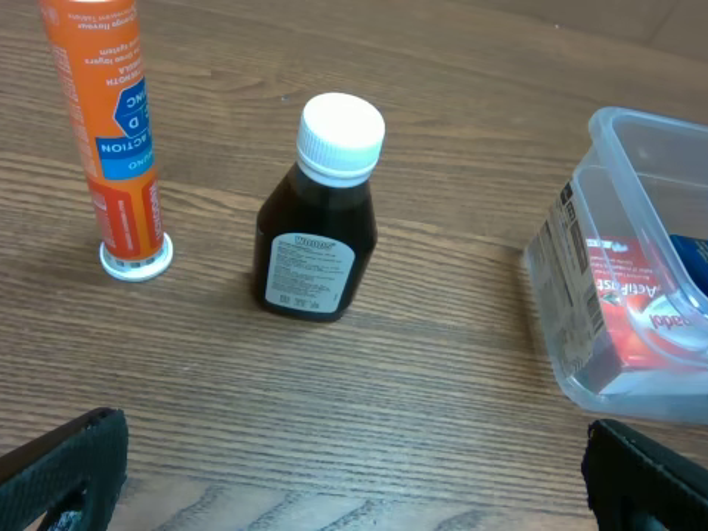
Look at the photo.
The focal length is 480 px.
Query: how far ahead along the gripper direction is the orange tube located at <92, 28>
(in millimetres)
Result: 85
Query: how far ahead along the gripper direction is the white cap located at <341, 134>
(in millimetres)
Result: 92
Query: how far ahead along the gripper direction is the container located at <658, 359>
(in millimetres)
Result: 88
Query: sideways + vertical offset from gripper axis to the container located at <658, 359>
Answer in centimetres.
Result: 12.5 to the right, 4.7 down
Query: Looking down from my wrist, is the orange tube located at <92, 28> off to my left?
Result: yep
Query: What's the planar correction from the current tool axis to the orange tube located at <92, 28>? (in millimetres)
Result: 76 to the left, 74 up
